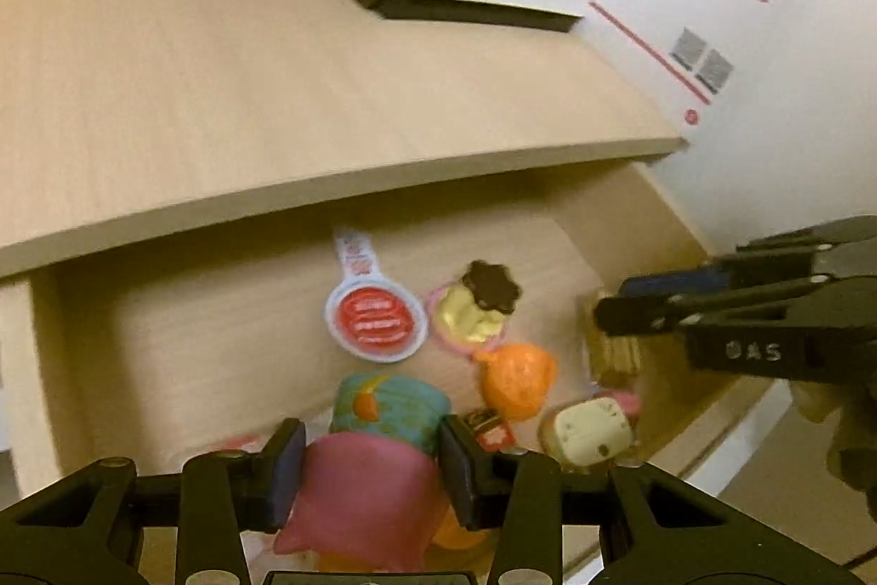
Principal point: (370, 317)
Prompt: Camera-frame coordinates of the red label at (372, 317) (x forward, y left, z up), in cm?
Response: [31.5, -0.2, -0.3]

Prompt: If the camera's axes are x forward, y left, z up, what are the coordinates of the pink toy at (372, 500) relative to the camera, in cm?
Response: [11.9, -0.1, -4.5]

